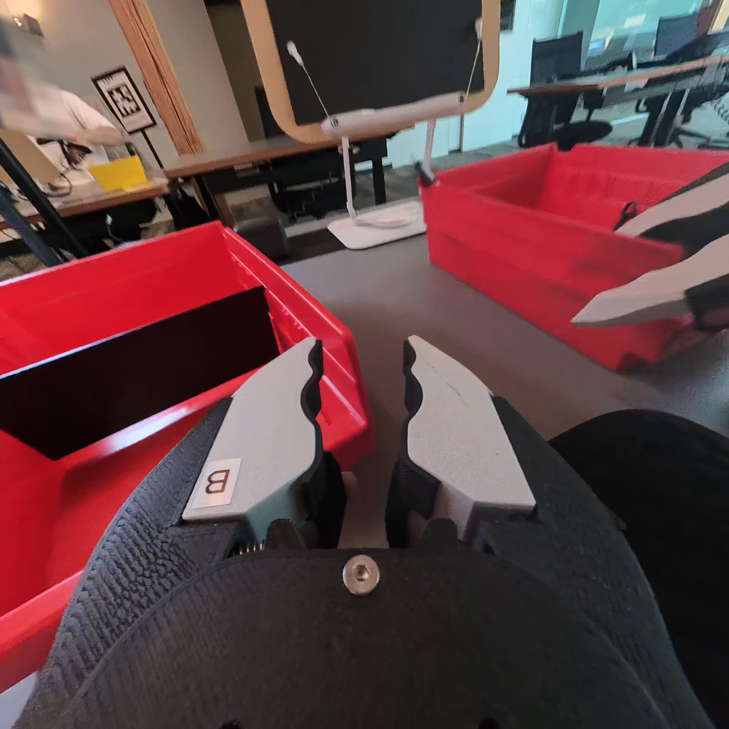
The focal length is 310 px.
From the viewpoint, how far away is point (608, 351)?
0.759 ft

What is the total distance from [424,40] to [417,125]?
4829mm

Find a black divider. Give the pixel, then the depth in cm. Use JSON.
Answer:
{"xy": [138, 366], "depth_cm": 22.6}

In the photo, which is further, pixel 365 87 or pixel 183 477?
pixel 365 87

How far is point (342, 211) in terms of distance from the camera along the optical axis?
3211 mm

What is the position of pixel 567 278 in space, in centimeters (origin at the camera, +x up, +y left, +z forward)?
(6.6, -15.6, 23.5)

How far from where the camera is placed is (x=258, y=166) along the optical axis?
63.20 inches

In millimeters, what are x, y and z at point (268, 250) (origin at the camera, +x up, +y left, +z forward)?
(183, 153, 488)

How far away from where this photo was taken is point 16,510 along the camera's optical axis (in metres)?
0.182

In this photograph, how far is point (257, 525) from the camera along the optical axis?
0.063 metres

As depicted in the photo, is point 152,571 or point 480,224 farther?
point 480,224

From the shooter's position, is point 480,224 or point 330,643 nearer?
point 330,643

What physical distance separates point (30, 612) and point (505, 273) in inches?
14.34

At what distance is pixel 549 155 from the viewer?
1.347 feet

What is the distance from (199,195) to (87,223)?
558mm

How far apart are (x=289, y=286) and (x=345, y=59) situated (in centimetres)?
40.2

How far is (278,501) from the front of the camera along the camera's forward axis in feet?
0.213

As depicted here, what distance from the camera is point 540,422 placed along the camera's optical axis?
0.212 meters
